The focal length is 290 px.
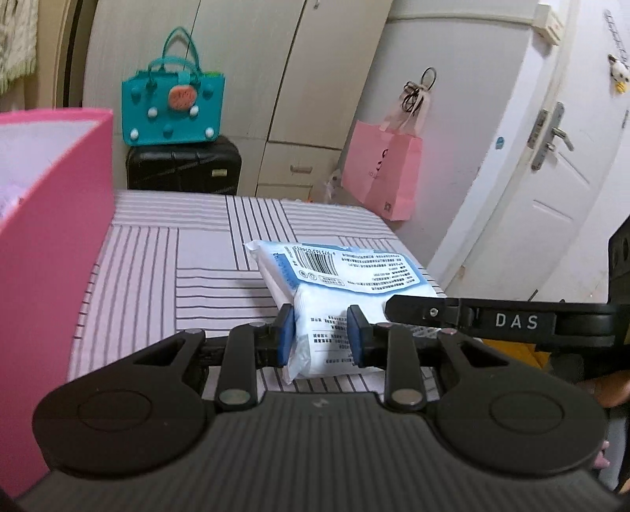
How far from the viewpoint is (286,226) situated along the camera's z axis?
34.1 centimetres

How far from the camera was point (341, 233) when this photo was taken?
14.46 inches

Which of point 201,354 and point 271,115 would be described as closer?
point 201,354

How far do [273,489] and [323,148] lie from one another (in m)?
1.259

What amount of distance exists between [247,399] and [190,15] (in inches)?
41.20

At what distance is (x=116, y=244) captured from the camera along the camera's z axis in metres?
0.230

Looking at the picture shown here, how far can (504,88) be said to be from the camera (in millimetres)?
562

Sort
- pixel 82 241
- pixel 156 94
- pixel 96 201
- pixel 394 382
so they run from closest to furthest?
1. pixel 394 382
2. pixel 82 241
3. pixel 96 201
4. pixel 156 94

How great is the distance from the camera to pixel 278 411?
5.6 cm

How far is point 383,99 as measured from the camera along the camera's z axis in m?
1.028

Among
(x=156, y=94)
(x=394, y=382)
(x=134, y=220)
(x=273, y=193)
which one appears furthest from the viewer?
(x=273, y=193)

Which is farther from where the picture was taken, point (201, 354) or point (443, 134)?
point (443, 134)

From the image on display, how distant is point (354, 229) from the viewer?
1.269ft

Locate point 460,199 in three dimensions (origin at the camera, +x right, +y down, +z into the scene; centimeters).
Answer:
(38.6, -11.9, 72.6)

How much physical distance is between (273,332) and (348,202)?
1.101 m

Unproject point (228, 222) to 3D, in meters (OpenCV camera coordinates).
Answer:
(-0.098, -0.023, 0.313)

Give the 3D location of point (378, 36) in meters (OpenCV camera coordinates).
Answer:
(0.245, -0.838, 0.962)

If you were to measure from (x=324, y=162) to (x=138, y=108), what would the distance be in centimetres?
81.1

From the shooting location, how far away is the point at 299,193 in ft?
4.287

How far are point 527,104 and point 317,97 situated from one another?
2.509 feet

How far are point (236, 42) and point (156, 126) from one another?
1.301 feet

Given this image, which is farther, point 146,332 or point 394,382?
point 146,332

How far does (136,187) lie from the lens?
730mm
